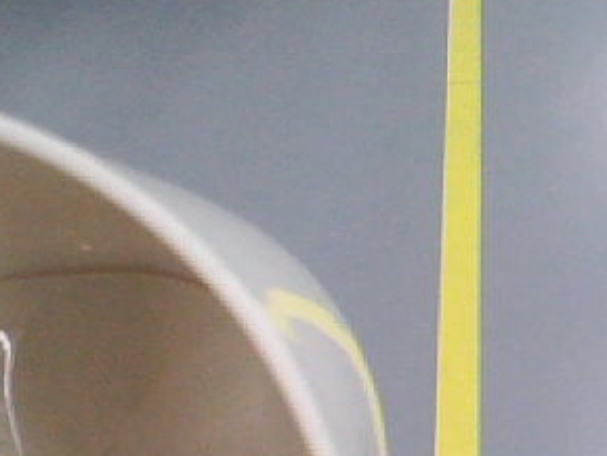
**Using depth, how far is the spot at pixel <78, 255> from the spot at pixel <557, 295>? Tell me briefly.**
Around 1.2 m, point to point.

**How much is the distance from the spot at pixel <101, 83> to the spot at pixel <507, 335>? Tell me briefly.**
Estimated: 0.9 m.

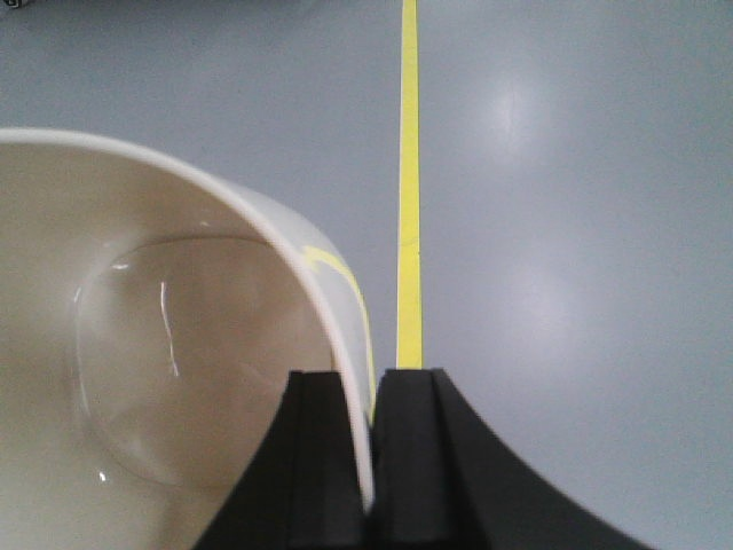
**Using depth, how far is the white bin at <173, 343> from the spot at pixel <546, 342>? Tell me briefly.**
Around 1.1 m, point to point.

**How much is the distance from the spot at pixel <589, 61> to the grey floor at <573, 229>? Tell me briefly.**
Estimated: 0.8 m.

